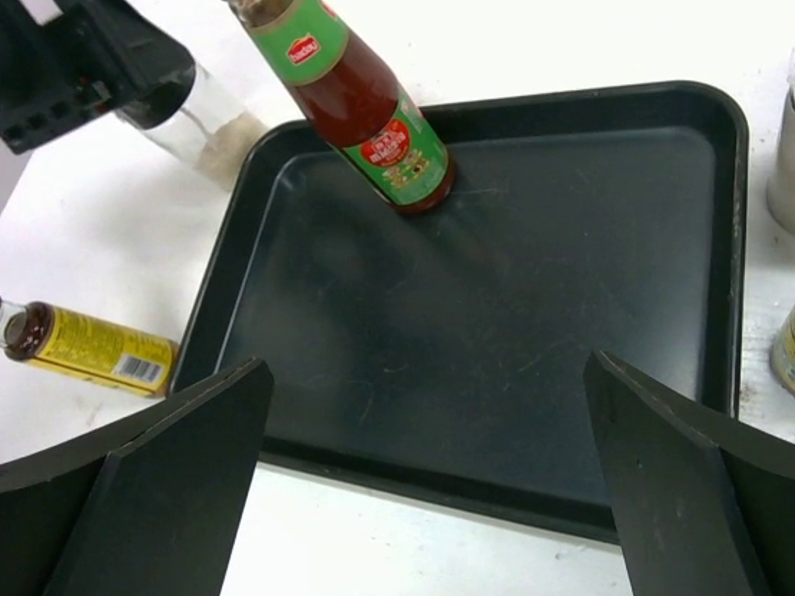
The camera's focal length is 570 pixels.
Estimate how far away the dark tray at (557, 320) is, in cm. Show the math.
Real size ~ 23.6 cm
Edges: (435, 501), (518, 98)
Apparent size = sqrt((518 - 435)**2 + (501 - 98)**2) = 411 px
Depth = focal length * real size / apparent size = 570 * 23.6 / 411 = 32.7 cm
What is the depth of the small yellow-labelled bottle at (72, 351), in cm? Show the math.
Real size ~ 3.7 cm
Edges: (67, 374), (83, 314)
Apparent size = sqrt((83 - 67)**2 + (374 - 314)**2) = 62 px
Depth = focal length * real size / apparent size = 570 * 3.7 / 62 = 34.0 cm
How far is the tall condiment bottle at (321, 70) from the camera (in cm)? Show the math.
Real size ~ 4.3 cm
Edges: (291, 94), (360, 39)
Apparent size = sqrt((360 - 291)**2 + (94 - 39)**2) = 88 px
Depth = focal length * real size / apparent size = 570 * 4.3 / 88 = 27.9 cm
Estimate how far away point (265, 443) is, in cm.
35.6
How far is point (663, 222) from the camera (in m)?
0.305
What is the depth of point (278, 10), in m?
0.237
